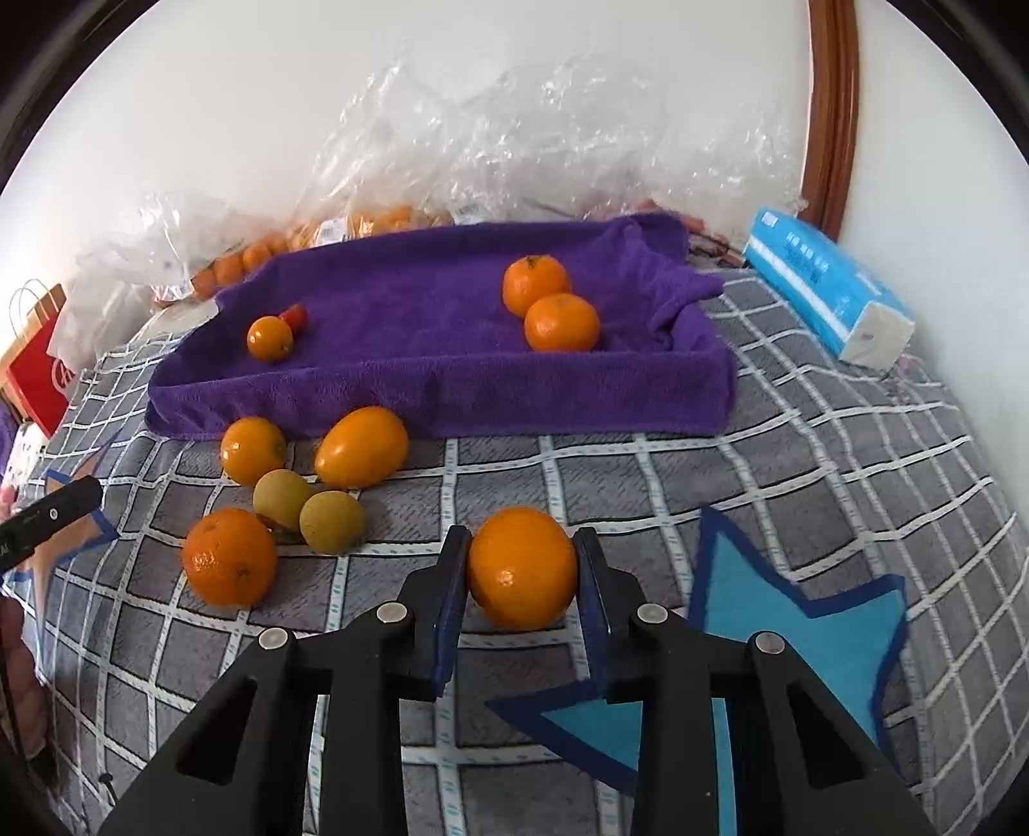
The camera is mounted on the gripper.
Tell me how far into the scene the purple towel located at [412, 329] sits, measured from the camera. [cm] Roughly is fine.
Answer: About 24 centimetres
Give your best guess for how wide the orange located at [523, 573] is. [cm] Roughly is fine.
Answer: About 3 centimetres
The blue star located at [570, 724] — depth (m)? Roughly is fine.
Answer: About 0.09 metres
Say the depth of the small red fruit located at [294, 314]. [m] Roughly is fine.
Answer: About 0.24 metres
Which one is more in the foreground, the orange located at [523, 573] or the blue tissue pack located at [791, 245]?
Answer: The orange
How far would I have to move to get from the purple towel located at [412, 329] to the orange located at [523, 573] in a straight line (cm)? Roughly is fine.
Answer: About 19 centimetres
